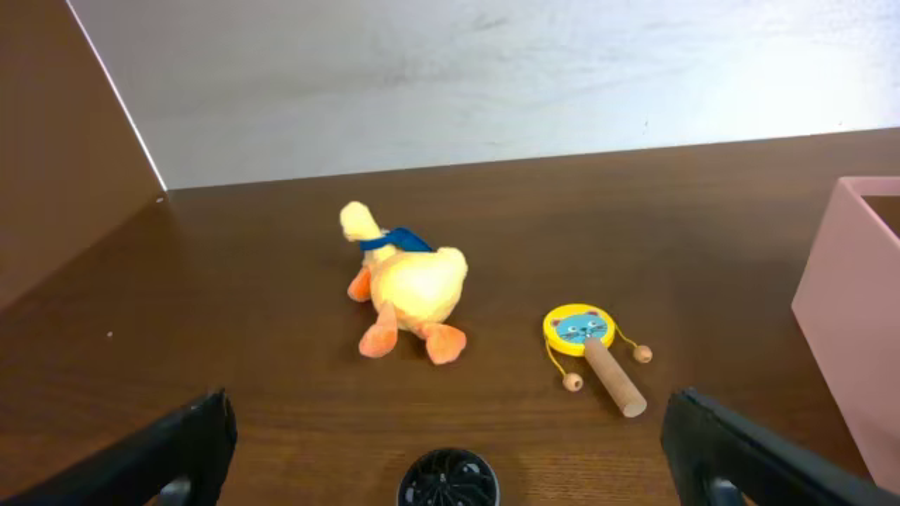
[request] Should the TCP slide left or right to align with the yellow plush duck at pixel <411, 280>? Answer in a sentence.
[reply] Relative to the end effector, the yellow plush duck at pixel <411, 280> falls on the left.
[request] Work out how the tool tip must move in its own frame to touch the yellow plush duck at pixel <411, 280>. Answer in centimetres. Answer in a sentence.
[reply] In the gripper's frame, the offset from the fingertips to the yellow plush duck at pixel <411, 280> is 3.0 cm left, 9.3 cm down and 22.2 cm forward.
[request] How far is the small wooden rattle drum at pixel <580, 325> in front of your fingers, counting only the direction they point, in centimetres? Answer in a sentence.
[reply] Along where the gripper points, the separation between its tips and the small wooden rattle drum at pixel <580, 325> is 20.2 cm.
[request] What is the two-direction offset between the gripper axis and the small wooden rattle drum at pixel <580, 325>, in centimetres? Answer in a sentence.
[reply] The alignment correction needed for the small wooden rattle drum at pixel <580, 325> in the gripper's own frame is 9.2 cm right and 11.9 cm down.
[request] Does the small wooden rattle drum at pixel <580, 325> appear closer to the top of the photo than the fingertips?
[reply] Yes.
